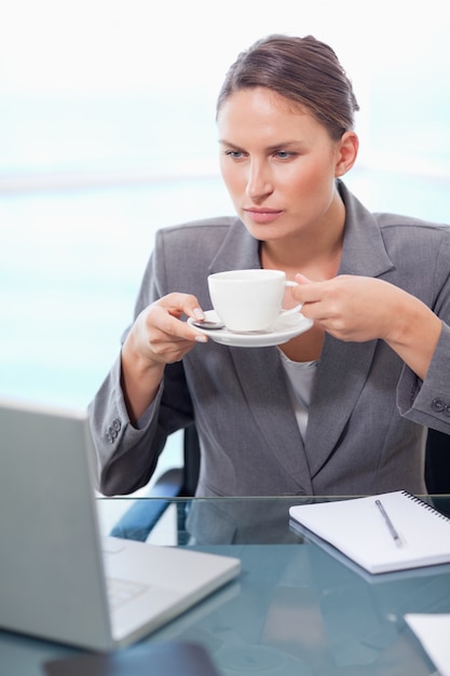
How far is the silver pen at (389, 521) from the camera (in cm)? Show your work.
Opposite edges: (377, 499), (400, 546)
Actual size across the view ≈ 5.9 cm
Size in the image = √((400 − 377)² + (546 − 499)²) = 52 px
Focal length ≈ 2100 px
Distance = focal length × actual size ÷ size in the image = 2100 × 5.9 ÷ 52 = 238.3 cm
